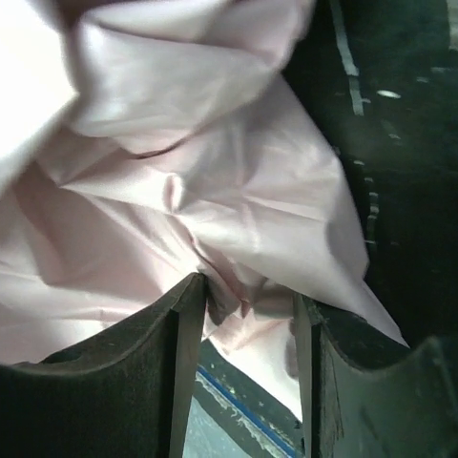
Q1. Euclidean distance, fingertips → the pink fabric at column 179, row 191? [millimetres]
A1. My estimate: 50 millimetres.

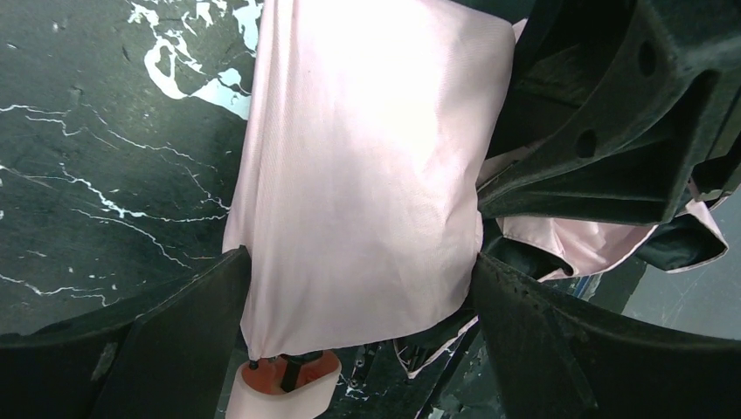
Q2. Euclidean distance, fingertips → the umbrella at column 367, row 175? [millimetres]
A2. My estimate: 40 millimetres.

